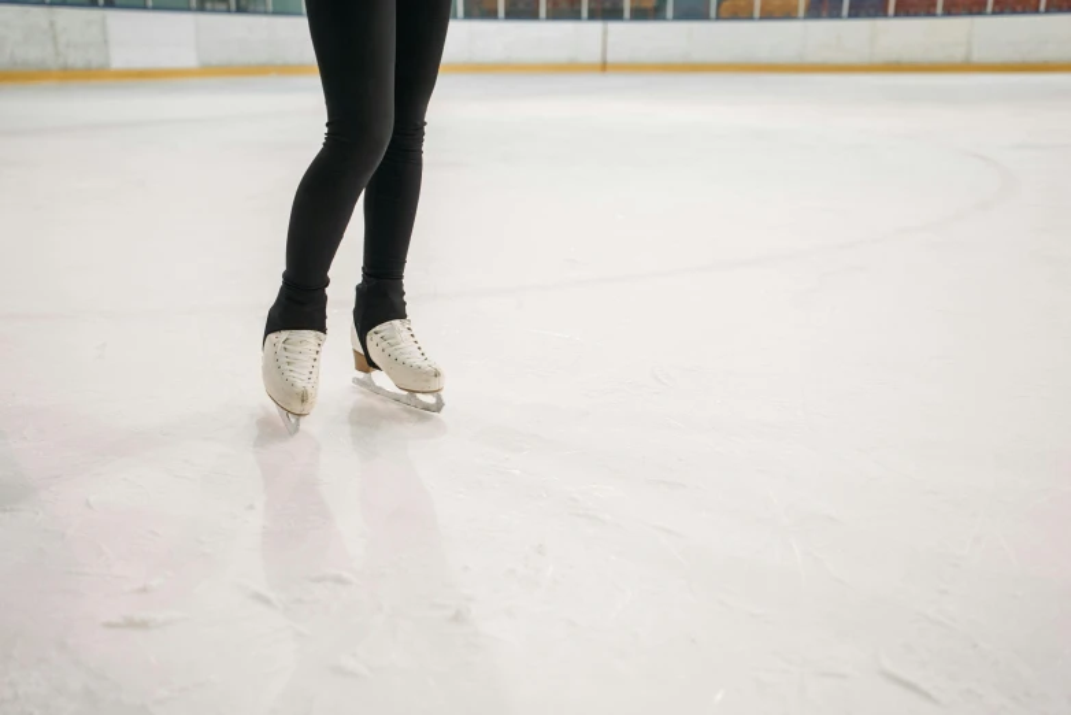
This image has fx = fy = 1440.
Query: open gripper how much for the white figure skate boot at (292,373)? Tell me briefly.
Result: 0.11 metres wide.
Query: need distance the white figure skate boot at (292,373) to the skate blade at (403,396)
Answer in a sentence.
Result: It comes to 0.27 metres.
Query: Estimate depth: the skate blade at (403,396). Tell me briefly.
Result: Estimated at 2.82 metres.
